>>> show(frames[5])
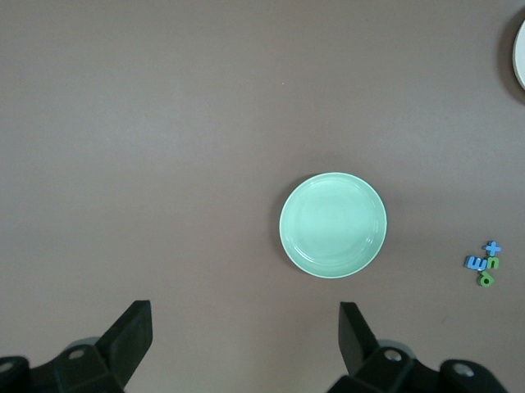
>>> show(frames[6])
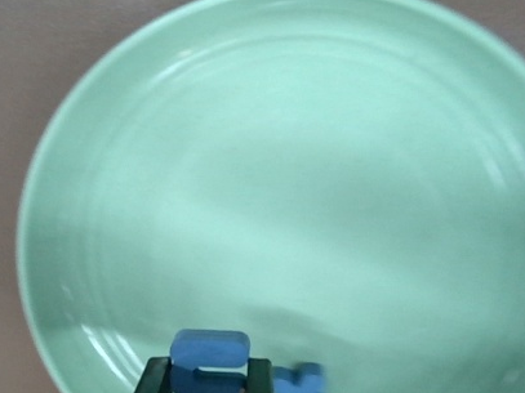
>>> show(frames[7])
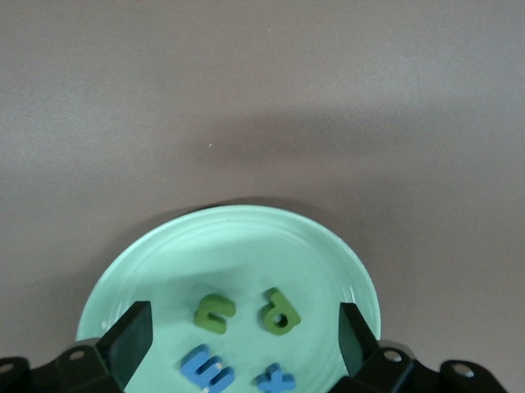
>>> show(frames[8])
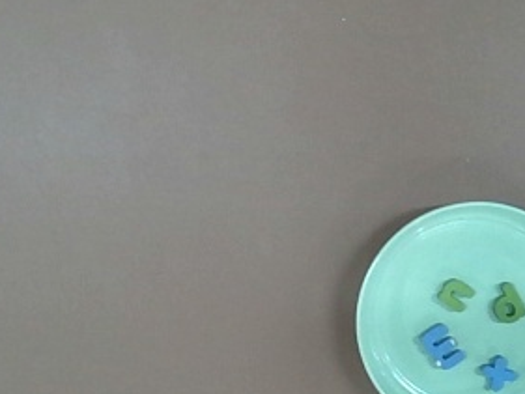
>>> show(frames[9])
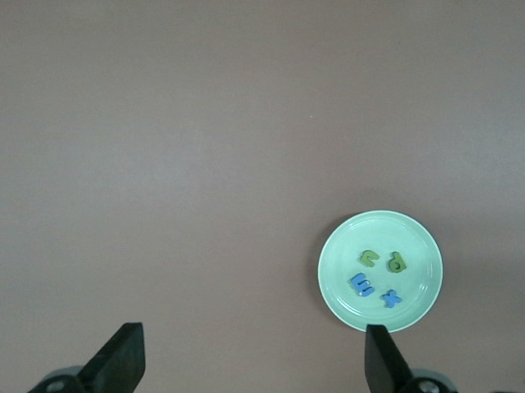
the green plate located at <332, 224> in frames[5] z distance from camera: 0.606 m
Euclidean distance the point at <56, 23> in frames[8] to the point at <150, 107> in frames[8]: 0.108 m
